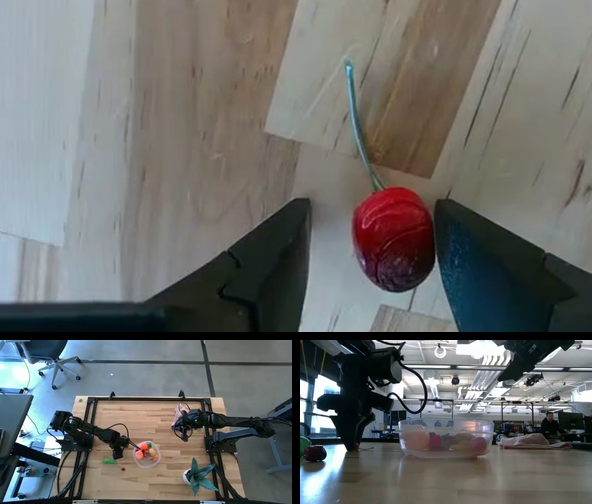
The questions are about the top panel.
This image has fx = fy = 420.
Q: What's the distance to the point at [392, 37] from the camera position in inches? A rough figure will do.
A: 4 in
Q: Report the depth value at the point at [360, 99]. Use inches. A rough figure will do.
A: 4 in
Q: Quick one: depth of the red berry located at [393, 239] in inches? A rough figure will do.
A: 4 in
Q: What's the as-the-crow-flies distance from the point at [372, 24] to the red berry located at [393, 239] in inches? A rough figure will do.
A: 2 in
